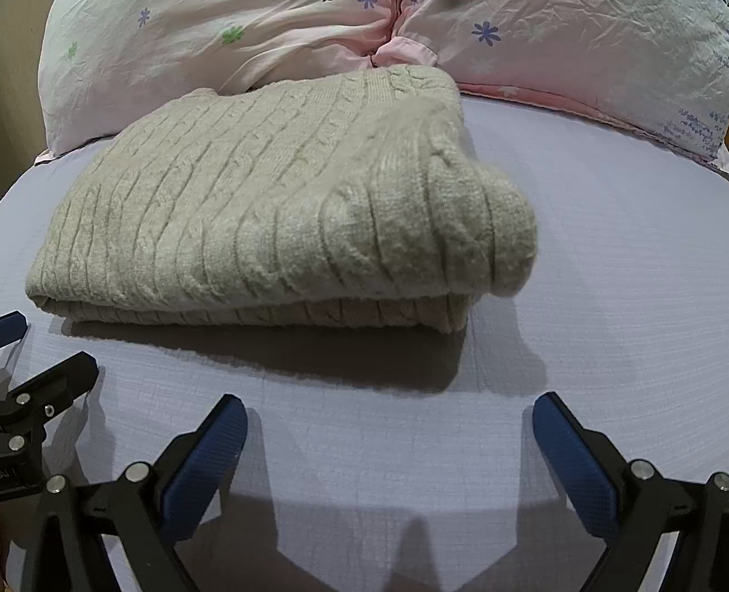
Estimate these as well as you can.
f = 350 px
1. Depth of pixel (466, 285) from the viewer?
3.8 inches.
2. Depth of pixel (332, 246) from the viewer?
3.8 inches.
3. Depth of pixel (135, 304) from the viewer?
5.1 inches.
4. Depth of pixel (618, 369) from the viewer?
5.0 inches.
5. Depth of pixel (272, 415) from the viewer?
5.0 inches.
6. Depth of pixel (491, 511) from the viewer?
4.0 inches.
